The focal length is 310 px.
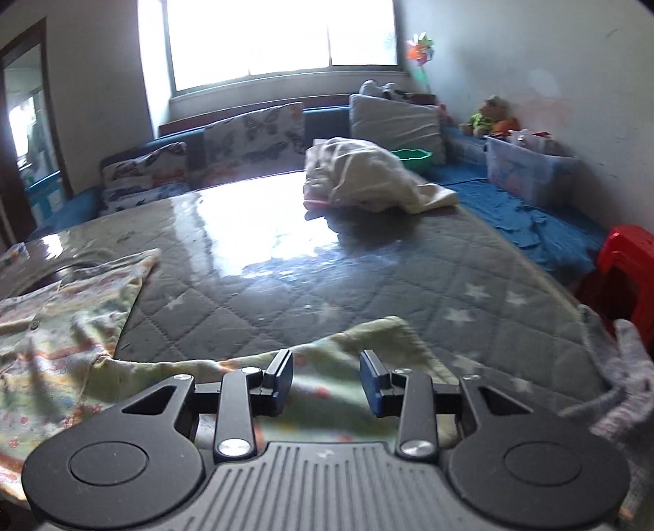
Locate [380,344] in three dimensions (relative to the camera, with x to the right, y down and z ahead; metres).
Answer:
(0.034, 0.050, 0.192)

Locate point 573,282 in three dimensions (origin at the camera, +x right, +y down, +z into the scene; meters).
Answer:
(0.809, 0.043, 0.785)

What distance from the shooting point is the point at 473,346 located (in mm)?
192

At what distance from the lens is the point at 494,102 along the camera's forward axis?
4.732 feet

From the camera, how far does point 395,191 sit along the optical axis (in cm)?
37.3

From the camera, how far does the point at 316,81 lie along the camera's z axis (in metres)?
2.307

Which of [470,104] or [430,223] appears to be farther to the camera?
[470,104]

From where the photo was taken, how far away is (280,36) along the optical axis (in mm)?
2154

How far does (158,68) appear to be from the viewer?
1788 millimetres

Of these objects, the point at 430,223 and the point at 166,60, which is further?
the point at 166,60

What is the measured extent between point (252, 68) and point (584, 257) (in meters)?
2.701

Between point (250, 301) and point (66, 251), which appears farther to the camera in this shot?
point (66, 251)

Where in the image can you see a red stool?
(632, 264)

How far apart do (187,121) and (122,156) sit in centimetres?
53.7

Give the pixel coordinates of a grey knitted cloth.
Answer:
[619,377]

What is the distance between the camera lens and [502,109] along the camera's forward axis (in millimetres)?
1435

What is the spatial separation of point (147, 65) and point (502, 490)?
2.422 m

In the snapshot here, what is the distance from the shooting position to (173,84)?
2.128 m

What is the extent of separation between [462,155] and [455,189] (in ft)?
1.698
